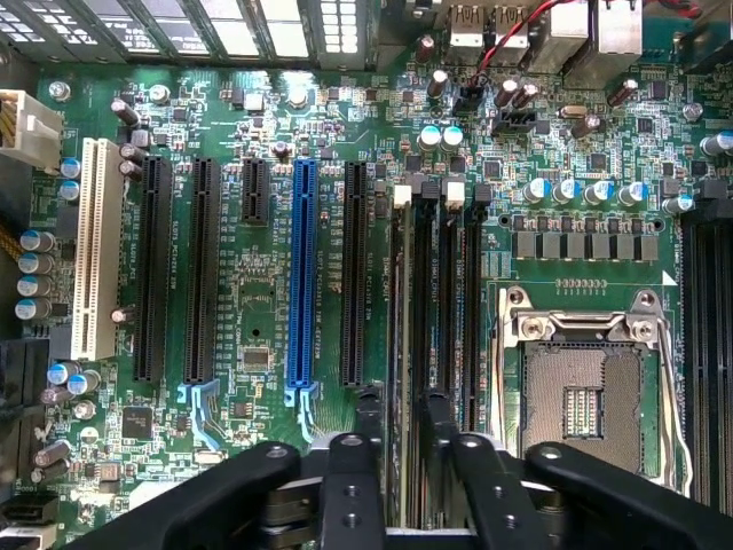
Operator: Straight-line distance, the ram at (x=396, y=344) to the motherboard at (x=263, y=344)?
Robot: Approximately 5 cm
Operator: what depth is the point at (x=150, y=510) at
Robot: Approximately 8 cm
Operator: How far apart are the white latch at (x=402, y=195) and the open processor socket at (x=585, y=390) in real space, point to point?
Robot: Approximately 11 cm
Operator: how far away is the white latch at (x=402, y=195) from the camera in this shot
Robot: Approximately 17 cm
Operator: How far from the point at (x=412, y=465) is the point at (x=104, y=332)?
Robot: Approximately 13 cm
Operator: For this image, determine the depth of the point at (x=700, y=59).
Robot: Approximately 19 cm
